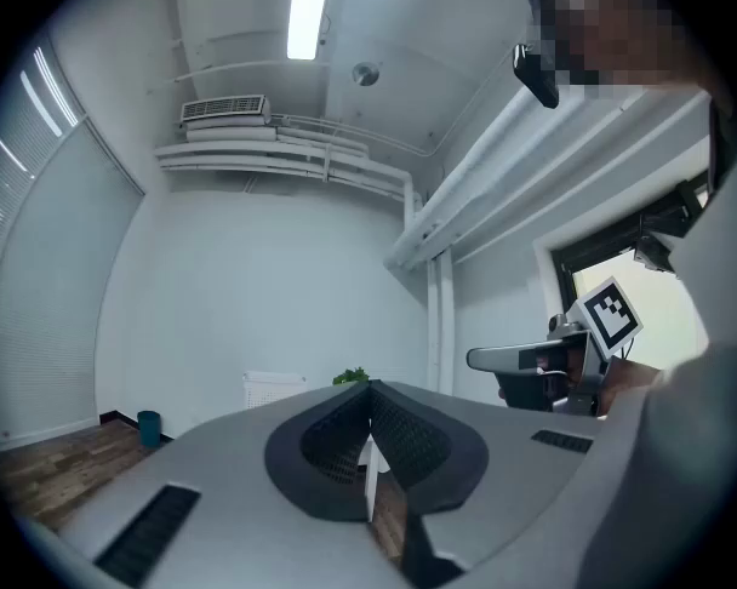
> Can you tell how far the point at x=400, y=376 is from the camera?
(A) 1.61 m (B) 1.13 m (C) 2.29 m
(A) 1.61 m
> So how far away from us is the point at x=410, y=329 in this picture?
(A) 1.75 m (B) 2.53 m (C) 3.65 m (D) 1.21 m
(A) 1.75 m
> Out of the point at x=427, y=304 and the point at x=429, y=296, which is closer in?
(A) the point at x=429, y=296 (B) the point at x=427, y=304
(A) the point at x=429, y=296
